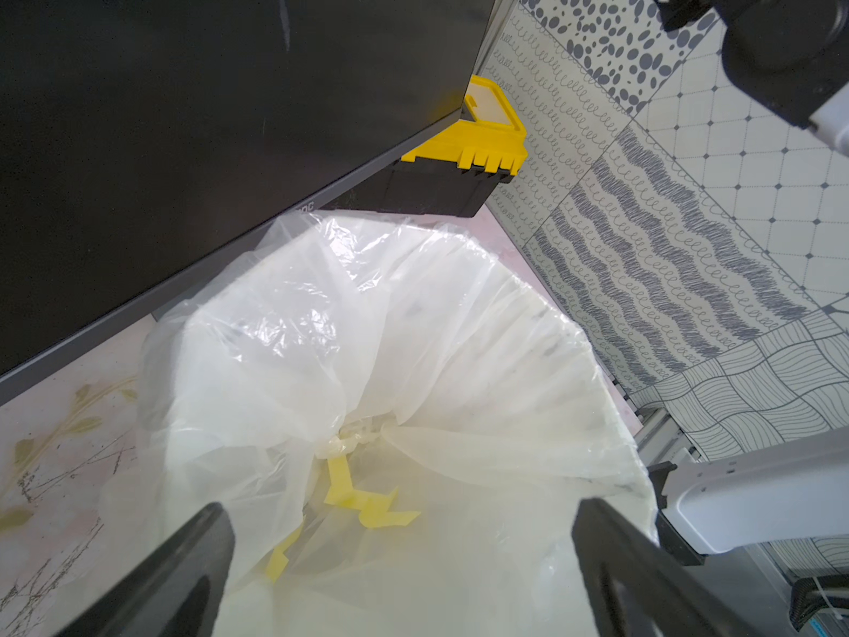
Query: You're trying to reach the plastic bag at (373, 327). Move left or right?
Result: left
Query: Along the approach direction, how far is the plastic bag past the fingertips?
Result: 129 mm
